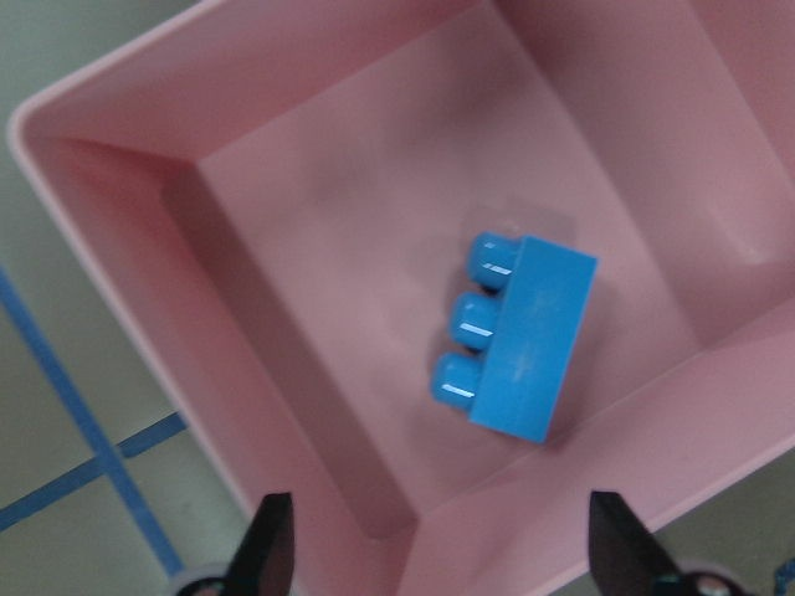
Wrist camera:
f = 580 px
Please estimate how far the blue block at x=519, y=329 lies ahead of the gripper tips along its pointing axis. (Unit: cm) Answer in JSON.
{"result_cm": 11.9}
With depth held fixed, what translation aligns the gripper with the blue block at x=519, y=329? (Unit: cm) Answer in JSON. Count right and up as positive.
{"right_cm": 4.3, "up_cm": 3.0}
